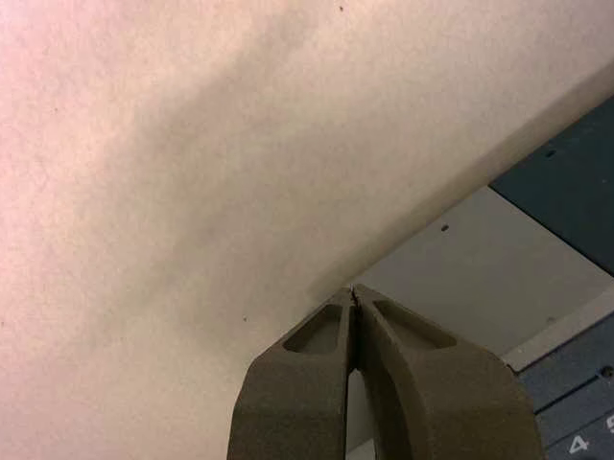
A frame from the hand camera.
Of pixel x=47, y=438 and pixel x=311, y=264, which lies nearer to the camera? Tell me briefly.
Looks like pixel x=311, y=264.
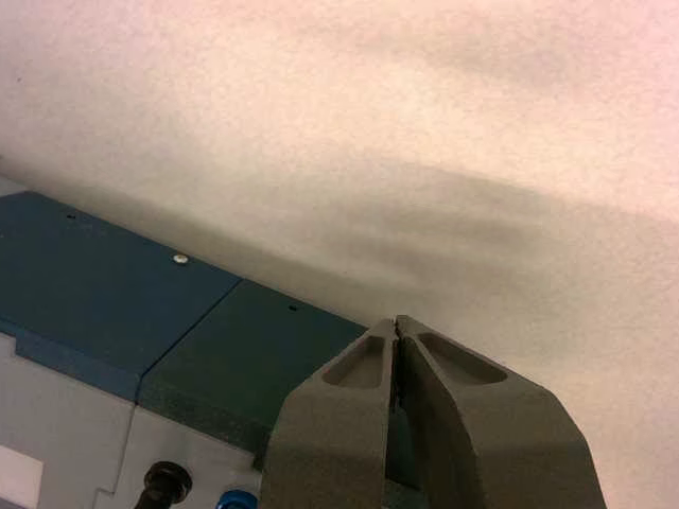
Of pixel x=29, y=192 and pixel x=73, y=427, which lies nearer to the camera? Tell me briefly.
Looks like pixel x=73, y=427.
